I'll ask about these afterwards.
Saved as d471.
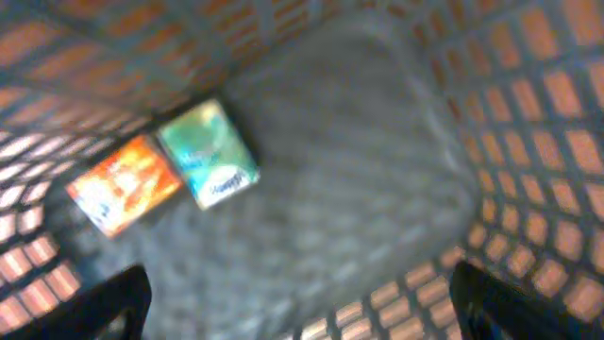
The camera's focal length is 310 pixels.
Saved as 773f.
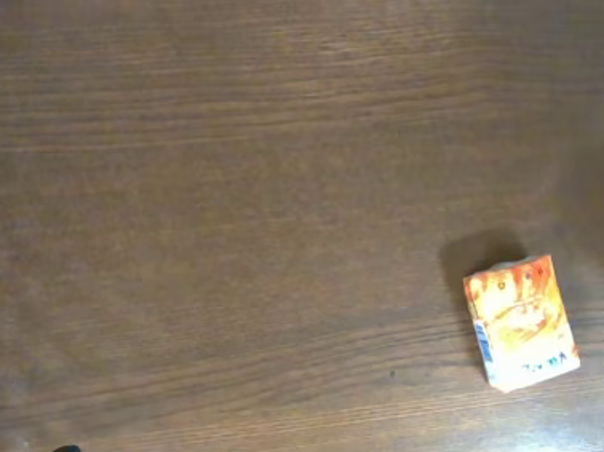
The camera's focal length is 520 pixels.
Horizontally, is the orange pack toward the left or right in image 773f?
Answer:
right
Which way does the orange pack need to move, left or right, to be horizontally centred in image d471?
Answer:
right
